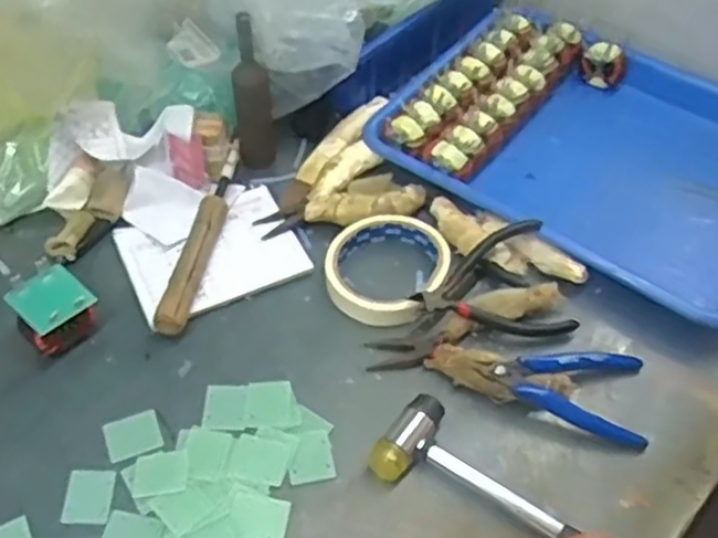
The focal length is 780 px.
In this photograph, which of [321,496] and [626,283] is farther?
[626,283]

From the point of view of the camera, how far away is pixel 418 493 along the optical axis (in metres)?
0.495

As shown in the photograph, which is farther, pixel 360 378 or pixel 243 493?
pixel 360 378

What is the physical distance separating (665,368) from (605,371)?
4.6cm

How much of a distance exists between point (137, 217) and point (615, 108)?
1.441 ft

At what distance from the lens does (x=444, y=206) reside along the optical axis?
2.066 feet

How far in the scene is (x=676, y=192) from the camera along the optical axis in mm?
666

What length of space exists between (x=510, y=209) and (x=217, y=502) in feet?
1.040

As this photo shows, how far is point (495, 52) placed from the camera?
28.33 inches

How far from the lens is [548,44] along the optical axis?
28.69 inches

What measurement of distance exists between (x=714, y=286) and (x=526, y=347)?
0.490 feet

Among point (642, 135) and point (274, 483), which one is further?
point (642, 135)

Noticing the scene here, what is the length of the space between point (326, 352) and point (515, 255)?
0.168m

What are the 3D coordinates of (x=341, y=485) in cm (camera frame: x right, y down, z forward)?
(-1.1, 13.9, 49.5)

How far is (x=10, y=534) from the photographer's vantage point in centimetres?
47.2

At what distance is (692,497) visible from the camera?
19.47 inches

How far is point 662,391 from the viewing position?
0.547 metres

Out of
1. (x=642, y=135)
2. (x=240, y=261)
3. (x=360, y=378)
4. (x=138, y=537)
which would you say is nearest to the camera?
(x=138, y=537)

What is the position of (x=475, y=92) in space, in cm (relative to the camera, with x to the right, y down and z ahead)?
(9.8, -14.9, 67.1)

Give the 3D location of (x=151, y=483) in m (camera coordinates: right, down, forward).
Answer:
(-0.133, 0.137, 0.488)

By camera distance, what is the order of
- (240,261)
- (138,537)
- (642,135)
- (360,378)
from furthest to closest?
(642,135) → (240,261) → (360,378) → (138,537)

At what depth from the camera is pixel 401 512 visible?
1.603ft

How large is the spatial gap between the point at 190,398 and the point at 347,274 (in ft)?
0.518
